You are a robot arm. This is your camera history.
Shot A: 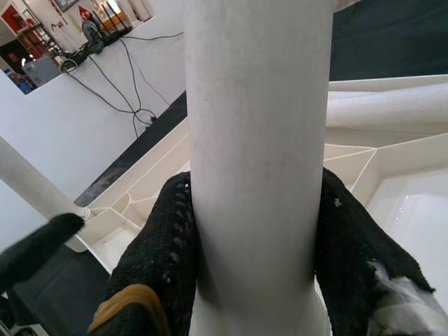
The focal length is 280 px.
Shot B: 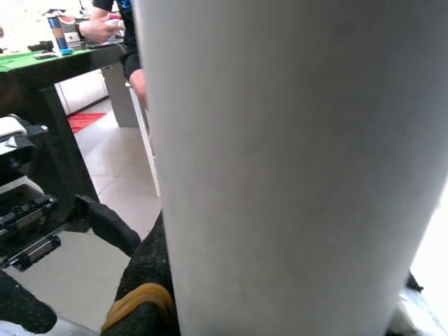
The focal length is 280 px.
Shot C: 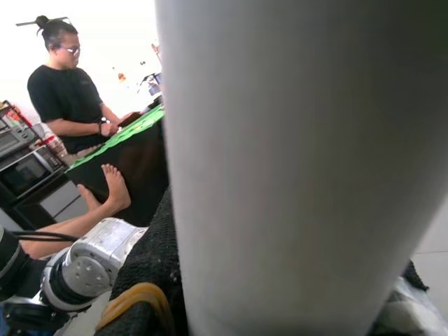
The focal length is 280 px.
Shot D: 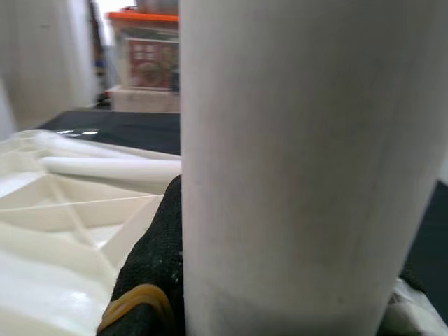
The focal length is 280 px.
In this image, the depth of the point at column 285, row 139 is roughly 2 inches.
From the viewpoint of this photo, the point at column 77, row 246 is 8 inches away.
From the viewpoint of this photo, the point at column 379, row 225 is 2 inches away.
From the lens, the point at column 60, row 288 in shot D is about 6 inches away.
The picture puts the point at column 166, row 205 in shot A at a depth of 3 inches.
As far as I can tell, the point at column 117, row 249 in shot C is 11 inches from the camera.
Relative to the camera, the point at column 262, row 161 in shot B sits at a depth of 2 inches.
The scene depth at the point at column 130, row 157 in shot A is 21 inches.
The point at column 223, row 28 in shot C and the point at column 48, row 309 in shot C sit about 15 inches from each other.
